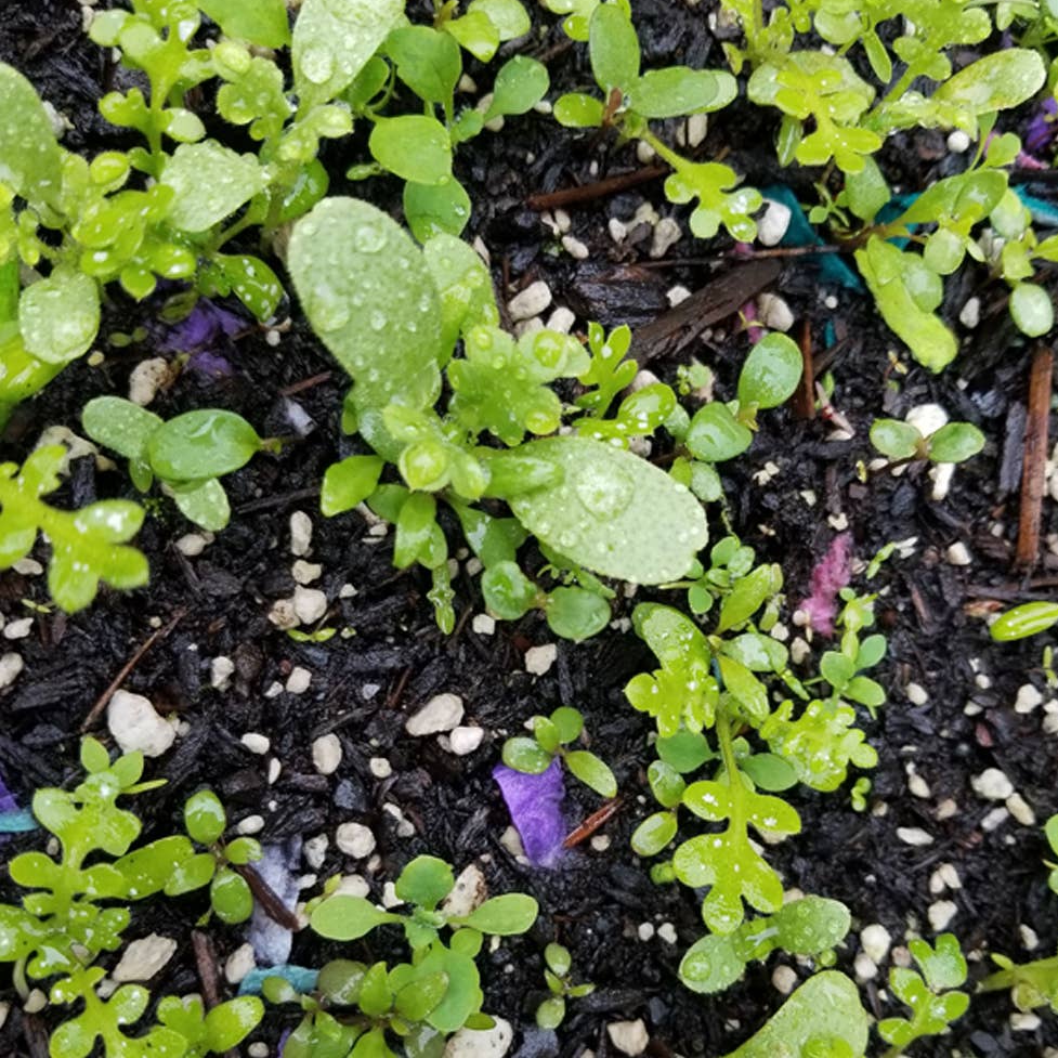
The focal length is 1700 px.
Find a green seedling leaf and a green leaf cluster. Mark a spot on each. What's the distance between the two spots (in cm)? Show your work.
Green seedling leaf: at (367, 298), depth: about 18.6 cm
Green leaf cluster: at (178, 453), depth: about 19.7 cm
Offset across the image: about 2.9 cm
Depth offset = 19.7 - 18.6 = 1.1 cm
Straight-line distance = sqrt(offset across the image^2 + depth offset^2) = sqrt(2.9^2 + 1.1^2) = 3.1 cm
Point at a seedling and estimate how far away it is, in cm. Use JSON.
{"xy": [412, 981], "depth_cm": 20.1}
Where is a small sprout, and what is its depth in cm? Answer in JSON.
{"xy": [554, 748], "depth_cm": 21.3}
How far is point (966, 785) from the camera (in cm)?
22.9
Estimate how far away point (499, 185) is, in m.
0.223
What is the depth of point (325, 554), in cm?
21.4
